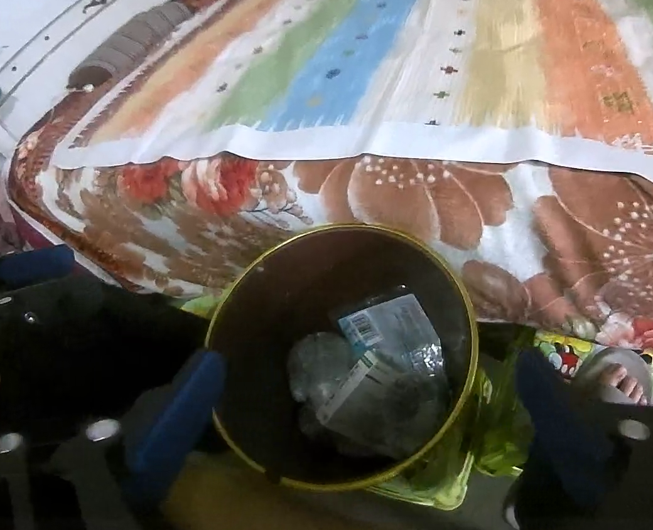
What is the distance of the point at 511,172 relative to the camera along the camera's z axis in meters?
0.281

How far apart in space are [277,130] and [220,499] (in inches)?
15.03

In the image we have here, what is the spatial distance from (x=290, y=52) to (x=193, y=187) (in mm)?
265

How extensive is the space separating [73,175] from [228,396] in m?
0.510

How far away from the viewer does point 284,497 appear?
0.308m

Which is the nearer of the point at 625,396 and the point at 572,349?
the point at 625,396

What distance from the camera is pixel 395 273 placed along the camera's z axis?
39.6cm

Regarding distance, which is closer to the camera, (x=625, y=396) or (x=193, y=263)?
(x=625, y=396)

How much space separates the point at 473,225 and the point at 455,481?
1.522ft

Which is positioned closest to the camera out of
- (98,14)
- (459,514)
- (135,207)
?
(135,207)

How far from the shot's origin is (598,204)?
24.8 cm

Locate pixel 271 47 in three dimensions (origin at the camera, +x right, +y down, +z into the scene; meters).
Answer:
(-0.098, -0.354, 0.559)

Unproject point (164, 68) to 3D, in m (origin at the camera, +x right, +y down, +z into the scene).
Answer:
(-0.354, -0.406, 0.688)

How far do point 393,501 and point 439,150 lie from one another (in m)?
0.650

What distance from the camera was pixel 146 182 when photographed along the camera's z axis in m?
0.478

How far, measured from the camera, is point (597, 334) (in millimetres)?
330

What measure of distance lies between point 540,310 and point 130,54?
1098mm

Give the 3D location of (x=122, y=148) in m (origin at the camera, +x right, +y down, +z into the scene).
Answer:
(-0.319, -0.173, 0.518)

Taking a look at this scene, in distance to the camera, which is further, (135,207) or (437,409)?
(135,207)

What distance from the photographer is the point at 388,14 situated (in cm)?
51.4

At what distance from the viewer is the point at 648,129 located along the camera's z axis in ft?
0.824

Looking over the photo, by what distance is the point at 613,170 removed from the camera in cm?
24.4

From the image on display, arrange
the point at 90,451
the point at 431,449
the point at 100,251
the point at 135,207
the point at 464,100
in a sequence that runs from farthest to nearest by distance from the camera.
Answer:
the point at 100,251
the point at 135,207
the point at 464,100
the point at 431,449
the point at 90,451
